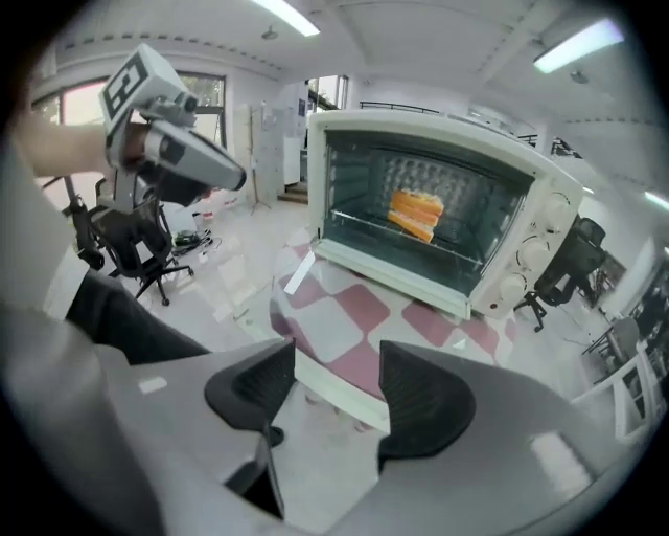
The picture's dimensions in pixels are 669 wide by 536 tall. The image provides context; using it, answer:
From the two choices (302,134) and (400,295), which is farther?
(302,134)

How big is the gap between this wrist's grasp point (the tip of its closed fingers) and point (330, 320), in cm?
12.5

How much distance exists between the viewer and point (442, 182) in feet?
1.13

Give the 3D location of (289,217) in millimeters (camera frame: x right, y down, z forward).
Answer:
(-781, -702, 2385)

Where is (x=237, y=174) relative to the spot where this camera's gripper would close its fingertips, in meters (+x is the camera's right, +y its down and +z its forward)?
(-0.090, -0.137, 0.019)

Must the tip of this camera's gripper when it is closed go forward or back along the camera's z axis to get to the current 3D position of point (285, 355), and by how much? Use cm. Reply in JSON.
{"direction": "back", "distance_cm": 3.0}

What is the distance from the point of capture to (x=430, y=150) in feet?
0.69

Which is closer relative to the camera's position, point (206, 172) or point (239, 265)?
point (206, 172)

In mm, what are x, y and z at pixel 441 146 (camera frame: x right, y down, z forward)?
(143, -160, 165)

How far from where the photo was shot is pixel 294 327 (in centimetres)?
21.4

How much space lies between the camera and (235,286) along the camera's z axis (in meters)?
1.19

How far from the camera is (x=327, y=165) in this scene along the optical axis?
26.4cm

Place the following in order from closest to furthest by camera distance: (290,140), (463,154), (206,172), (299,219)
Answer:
(206,172) → (463,154) → (299,219) → (290,140)

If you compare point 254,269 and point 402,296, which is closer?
point 402,296

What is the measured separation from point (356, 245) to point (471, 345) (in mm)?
278

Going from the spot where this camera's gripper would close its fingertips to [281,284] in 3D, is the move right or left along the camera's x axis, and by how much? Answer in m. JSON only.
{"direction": "left", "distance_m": 0.097}

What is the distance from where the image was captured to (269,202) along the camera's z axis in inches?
113.60

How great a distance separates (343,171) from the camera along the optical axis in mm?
309

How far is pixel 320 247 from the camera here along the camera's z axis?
0.33 metres

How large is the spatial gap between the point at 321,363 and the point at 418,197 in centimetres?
29.3

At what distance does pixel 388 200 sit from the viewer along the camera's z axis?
448mm

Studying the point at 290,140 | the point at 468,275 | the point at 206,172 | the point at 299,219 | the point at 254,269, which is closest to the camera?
the point at 206,172

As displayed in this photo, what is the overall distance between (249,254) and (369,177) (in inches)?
60.42

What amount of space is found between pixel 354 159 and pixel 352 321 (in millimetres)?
338

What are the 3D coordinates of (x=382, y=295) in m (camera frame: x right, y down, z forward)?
(0.078, 0.061, 0.270)

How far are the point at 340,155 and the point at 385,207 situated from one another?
0.24 metres

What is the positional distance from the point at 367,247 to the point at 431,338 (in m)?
0.20
